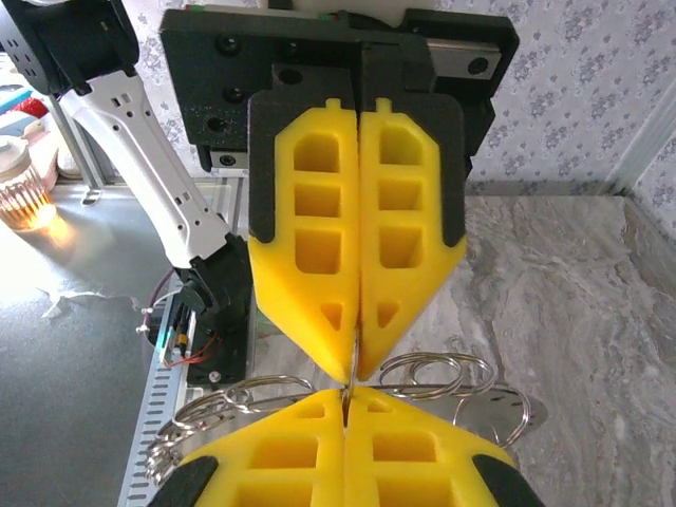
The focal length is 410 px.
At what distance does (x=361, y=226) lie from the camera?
0.096 metres

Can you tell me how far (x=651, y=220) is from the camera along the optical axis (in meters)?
0.787

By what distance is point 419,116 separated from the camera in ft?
0.337

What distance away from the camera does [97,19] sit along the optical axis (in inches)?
13.65

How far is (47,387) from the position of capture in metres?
0.492

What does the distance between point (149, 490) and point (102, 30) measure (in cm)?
44.8

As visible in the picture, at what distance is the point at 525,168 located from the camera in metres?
0.823

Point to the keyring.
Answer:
[433,372]

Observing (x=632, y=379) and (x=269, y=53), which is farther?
(x=632, y=379)

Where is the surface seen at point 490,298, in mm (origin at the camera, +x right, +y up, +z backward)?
(229, -67, -624)

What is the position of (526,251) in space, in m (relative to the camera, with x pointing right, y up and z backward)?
(0.316, 0.004, -0.695)

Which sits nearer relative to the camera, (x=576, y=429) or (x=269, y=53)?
(x=269, y=53)

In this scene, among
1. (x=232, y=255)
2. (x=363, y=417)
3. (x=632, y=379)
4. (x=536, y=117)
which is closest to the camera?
(x=363, y=417)

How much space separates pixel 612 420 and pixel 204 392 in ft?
1.661

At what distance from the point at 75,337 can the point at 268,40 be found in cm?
56.6

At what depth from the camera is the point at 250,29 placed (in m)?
0.106

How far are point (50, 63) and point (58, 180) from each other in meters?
0.484

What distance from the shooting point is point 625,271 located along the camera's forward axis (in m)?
0.680
